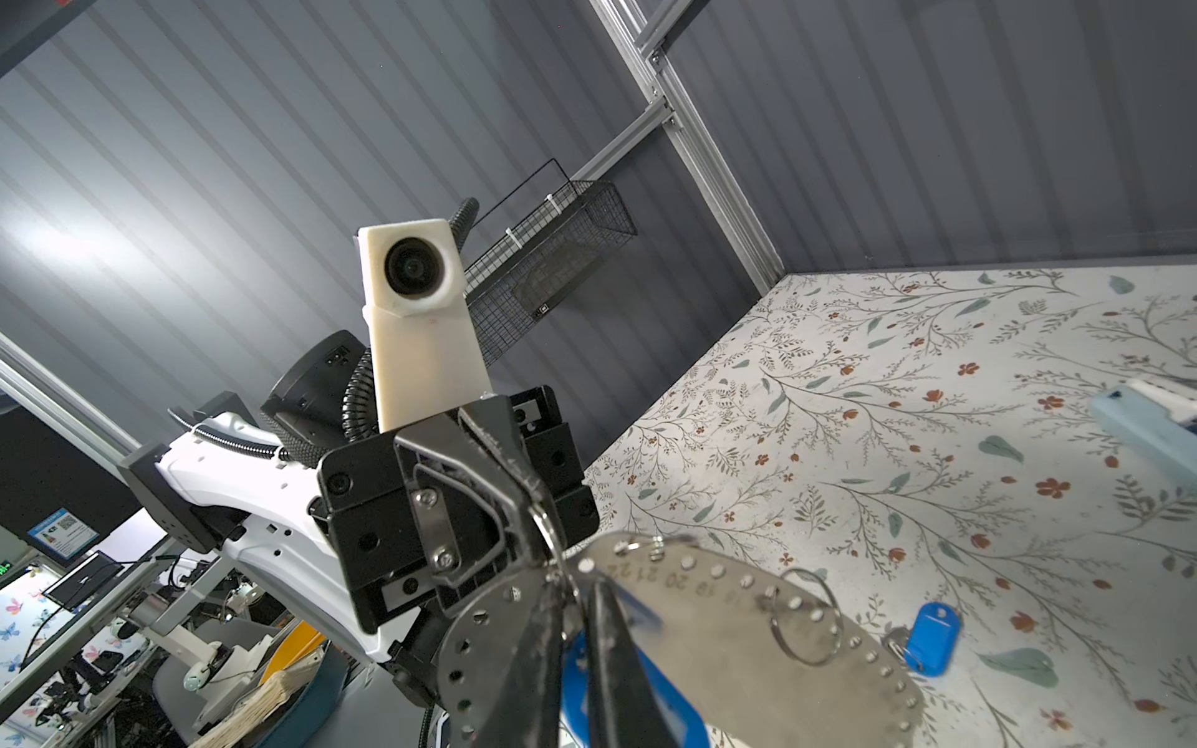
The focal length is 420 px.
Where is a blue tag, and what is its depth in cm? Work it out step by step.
Pixel: (937, 624)
Edge pixels: (920, 673), (945, 606)
Size in pixels = √((945 - 920)² + (673 - 606)²) = 72 px
Real size ≈ 4.7 cm
Distance from the camera = focal length · real size / size in pixels = 420 · 4.7 / 72 = 27.4 cm
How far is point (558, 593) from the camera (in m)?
0.087
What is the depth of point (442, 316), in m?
0.169
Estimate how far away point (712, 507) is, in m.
0.503
